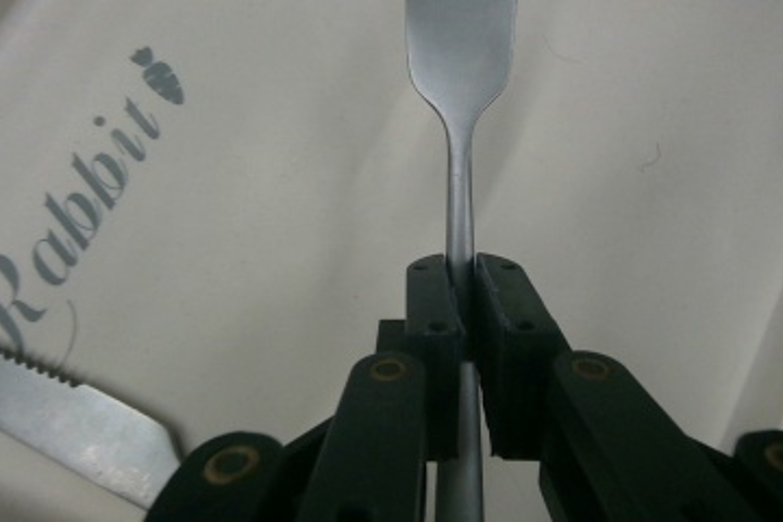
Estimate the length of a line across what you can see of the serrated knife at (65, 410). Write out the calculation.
True span ≈ 1.9 cm
Edges: (44, 454), (78, 386)
Span in the image = √((78 − 44)² + (454 − 386)²) = 76 px
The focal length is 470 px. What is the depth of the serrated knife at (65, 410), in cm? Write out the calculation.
Distance from the camera = focal length × true span / span in the image = 470 × 1.9 / 76 = 11.8 cm
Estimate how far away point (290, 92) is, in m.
0.145
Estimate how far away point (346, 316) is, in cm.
14.1
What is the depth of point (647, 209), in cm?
15.8
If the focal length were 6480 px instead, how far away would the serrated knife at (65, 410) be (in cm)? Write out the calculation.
Distance from the camera = focal length × true span / span in the image = 6480 × 1.9 / 76 = 162.0 cm
